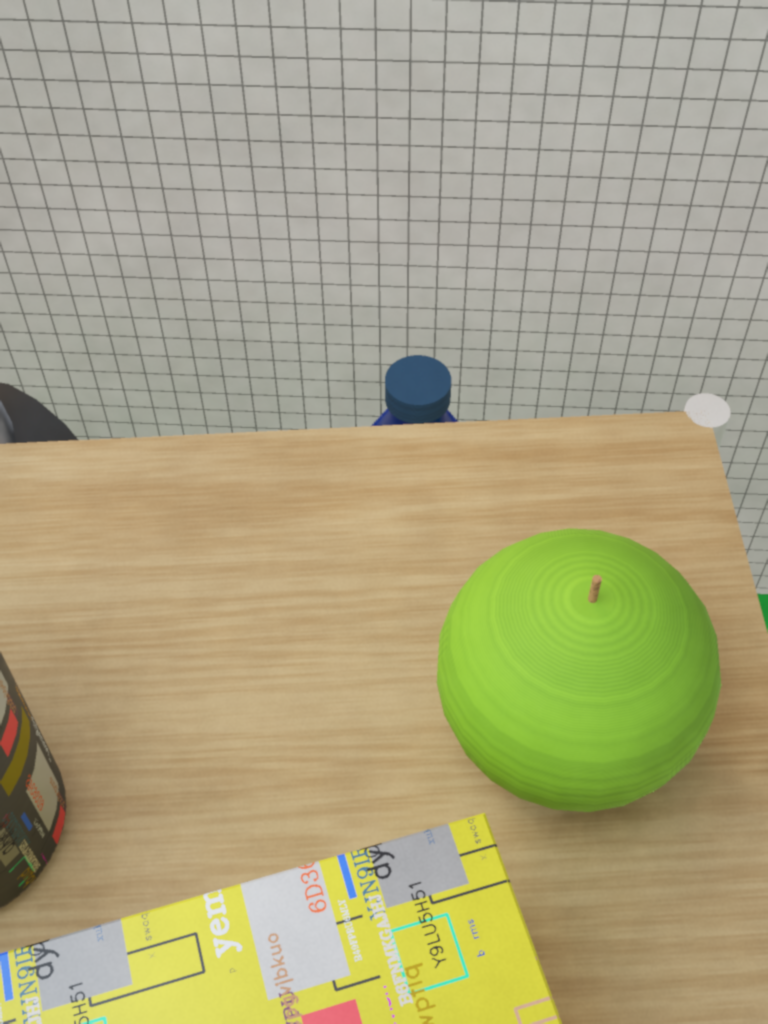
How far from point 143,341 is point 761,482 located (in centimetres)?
57.7

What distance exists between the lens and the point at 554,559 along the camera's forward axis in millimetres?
358

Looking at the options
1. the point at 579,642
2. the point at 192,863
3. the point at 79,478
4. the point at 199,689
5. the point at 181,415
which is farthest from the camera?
the point at 181,415

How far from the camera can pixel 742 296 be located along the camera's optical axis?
101.0cm

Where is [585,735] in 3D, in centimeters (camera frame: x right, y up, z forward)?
(5.3, -5.9, 34.0)

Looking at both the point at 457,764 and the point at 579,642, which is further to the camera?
the point at 457,764

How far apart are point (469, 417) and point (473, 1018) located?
2.885ft

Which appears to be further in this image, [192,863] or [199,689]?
[199,689]

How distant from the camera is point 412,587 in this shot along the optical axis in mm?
440

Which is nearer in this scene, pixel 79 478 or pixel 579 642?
pixel 579 642

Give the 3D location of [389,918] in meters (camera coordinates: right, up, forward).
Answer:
(0.001, -0.097, 0.306)

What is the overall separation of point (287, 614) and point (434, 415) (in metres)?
0.17

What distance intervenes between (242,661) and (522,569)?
11.2 cm

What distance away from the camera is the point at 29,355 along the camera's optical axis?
111.4 centimetres

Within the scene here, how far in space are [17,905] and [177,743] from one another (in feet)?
0.22

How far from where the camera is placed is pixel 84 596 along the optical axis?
439 mm

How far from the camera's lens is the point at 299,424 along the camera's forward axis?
1168 millimetres

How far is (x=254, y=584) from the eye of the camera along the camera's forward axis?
0.44m

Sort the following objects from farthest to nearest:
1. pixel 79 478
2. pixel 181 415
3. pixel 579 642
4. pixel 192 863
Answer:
pixel 181 415 → pixel 79 478 → pixel 192 863 → pixel 579 642

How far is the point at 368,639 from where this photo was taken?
428mm

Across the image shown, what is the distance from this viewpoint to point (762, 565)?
130.8 cm

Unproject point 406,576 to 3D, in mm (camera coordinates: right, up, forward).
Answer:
(8, -22, 443)

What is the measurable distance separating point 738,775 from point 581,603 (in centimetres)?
9.6
